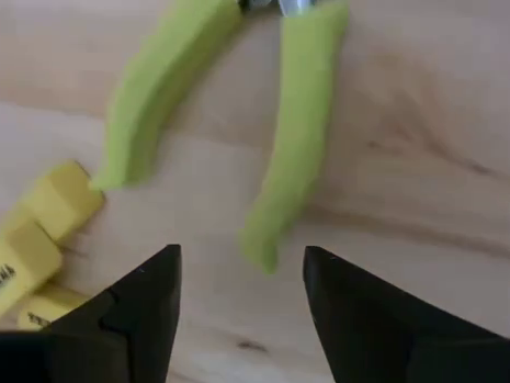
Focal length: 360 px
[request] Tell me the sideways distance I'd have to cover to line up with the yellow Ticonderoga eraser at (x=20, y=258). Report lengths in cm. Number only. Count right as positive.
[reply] -7.8
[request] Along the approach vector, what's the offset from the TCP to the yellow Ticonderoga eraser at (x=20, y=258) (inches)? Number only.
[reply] 0.6
